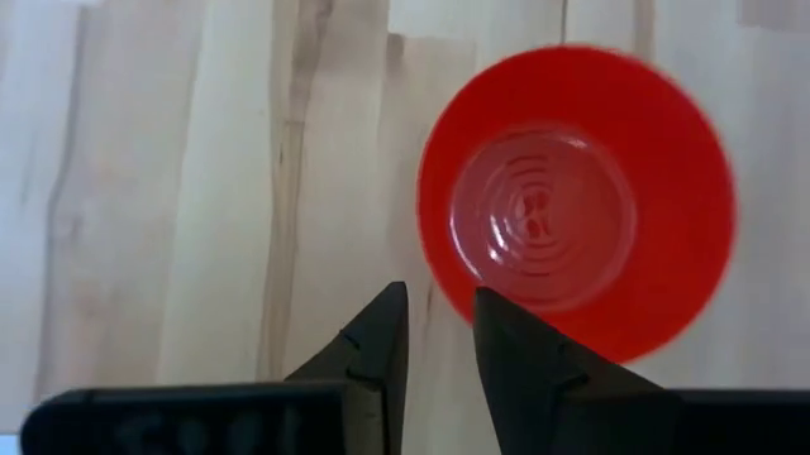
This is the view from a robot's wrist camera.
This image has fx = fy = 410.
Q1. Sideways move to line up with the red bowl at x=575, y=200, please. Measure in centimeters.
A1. Roughly 6.7 cm right for the red bowl at x=575, y=200.

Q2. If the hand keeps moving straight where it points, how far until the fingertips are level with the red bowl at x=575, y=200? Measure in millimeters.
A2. Approximately 88 mm.

